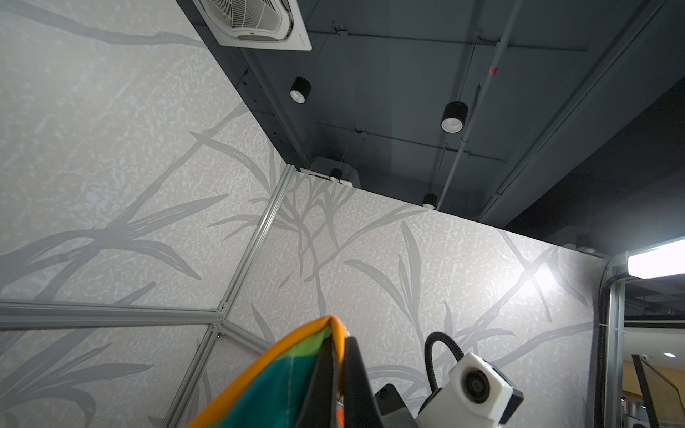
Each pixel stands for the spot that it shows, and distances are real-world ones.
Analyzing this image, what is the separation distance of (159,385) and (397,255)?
77.0 centimetres

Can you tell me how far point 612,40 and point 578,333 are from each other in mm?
2203

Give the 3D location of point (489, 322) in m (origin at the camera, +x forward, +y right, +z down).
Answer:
(0.672, 0.414, 0.285)

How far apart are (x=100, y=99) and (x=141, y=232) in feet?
0.82

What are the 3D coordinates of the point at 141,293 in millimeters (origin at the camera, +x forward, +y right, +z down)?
(560, -467, 176)

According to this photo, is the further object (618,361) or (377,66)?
(377,66)

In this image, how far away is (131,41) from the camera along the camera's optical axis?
419mm

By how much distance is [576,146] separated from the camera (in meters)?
2.07

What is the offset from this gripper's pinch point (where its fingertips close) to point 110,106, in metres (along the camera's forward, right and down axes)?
(0.325, -0.402, -0.226)

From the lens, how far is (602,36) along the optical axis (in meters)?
1.79

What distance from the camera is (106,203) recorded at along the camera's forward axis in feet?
1.49

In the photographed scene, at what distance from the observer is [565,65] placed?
6.781 ft

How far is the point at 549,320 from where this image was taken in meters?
0.65

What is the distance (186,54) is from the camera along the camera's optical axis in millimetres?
505

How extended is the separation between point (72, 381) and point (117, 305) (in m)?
0.15

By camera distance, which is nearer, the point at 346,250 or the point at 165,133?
the point at 165,133

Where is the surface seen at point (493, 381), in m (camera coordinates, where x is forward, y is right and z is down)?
(0.176, 0.111, 0.115)

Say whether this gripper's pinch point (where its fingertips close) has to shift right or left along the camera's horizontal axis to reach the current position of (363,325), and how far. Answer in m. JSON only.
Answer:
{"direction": "right", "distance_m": 0.067}

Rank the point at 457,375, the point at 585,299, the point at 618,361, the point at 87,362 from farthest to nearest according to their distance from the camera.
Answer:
the point at 585,299
the point at 618,361
the point at 87,362
the point at 457,375

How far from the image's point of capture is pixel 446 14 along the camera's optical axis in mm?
2097

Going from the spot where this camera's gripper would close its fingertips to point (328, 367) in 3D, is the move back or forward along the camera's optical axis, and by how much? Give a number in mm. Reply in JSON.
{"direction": "back", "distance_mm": 19}

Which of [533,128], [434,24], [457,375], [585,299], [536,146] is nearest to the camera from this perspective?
[457,375]

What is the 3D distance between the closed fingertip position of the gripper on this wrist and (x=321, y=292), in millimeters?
728

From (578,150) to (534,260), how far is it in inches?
84.98

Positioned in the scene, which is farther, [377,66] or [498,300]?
[377,66]

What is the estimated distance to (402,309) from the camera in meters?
0.73

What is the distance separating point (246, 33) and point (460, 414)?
2464mm
